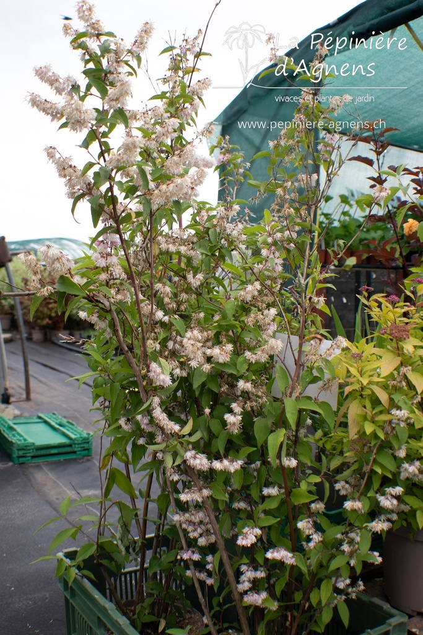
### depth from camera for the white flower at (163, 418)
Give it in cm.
roughly 126 centimeters

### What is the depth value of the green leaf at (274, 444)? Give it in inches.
roughly 49 inches

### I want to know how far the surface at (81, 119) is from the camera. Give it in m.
roughly 1.18 meters

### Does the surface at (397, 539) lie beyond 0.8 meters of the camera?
yes

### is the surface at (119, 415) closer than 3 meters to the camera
yes

